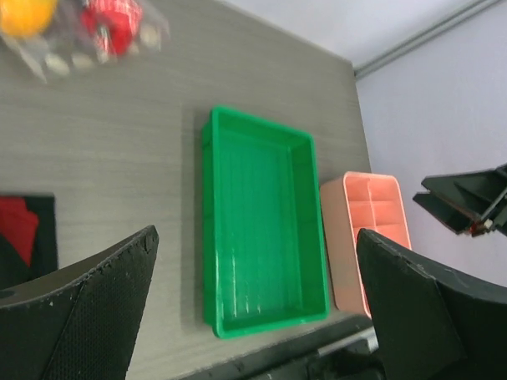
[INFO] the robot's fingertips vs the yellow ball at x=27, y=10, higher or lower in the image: lower
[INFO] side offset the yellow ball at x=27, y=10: left: 28 centimetres
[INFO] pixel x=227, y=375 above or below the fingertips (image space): below
